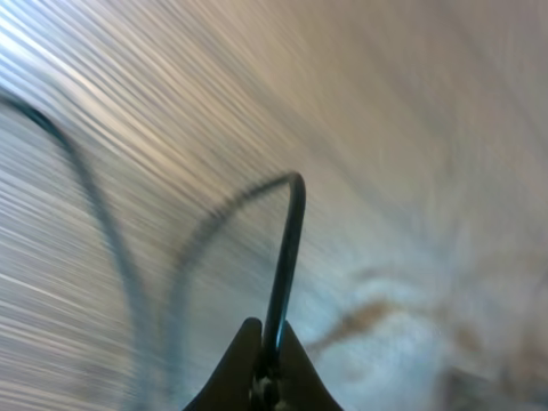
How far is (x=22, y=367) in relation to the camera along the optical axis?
131 millimetres

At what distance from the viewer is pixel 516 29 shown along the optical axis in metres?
0.206

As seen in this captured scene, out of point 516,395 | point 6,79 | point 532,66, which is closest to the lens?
point 6,79

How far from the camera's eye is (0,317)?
125 mm

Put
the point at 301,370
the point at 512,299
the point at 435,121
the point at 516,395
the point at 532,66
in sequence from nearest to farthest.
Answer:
the point at 301,370
the point at 435,121
the point at 532,66
the point at 512,299
the point at 516,395

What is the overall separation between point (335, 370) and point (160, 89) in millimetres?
161

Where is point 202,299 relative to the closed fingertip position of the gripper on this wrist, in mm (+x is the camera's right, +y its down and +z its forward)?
(-28, 6, 61)

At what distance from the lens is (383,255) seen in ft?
0.638

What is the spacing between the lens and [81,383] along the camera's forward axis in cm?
14.1

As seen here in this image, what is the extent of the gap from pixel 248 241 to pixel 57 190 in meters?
0.075

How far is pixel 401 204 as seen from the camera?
0.635ft

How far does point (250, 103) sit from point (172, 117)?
0.032m

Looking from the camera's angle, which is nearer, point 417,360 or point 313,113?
point 313,113

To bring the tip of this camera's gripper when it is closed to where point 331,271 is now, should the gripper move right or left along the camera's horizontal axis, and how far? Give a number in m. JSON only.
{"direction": "right", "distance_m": 0.030}

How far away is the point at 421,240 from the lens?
0.205m

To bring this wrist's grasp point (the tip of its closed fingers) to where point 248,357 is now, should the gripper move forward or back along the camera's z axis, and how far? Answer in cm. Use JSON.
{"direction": "back", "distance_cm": 2.5}

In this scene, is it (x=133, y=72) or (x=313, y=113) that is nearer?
(x=133, y=72)

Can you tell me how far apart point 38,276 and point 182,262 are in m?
0.050

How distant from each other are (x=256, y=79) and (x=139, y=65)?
0.146ft

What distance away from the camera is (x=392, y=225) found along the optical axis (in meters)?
0.193

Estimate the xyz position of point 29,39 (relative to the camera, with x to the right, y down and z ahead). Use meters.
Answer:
(-0.077, -0.052, 0.115)

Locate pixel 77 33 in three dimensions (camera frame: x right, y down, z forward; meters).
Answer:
(-0.065, -0.056, 0.120)

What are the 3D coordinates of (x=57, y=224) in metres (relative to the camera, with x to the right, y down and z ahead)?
(-0.076, 0.007, 0.128)

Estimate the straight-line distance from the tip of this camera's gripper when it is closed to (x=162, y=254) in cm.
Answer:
6.7

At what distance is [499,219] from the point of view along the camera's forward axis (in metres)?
0.230

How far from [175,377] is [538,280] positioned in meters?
0.253
